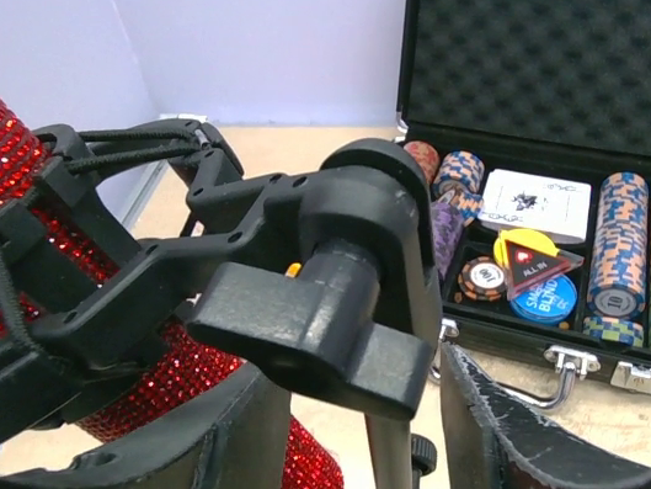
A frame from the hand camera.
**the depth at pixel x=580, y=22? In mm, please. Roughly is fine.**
437

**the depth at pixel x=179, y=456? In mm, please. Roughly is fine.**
75

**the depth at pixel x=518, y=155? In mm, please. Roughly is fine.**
483

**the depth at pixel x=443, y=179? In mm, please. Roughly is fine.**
463

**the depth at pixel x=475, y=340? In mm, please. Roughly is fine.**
365

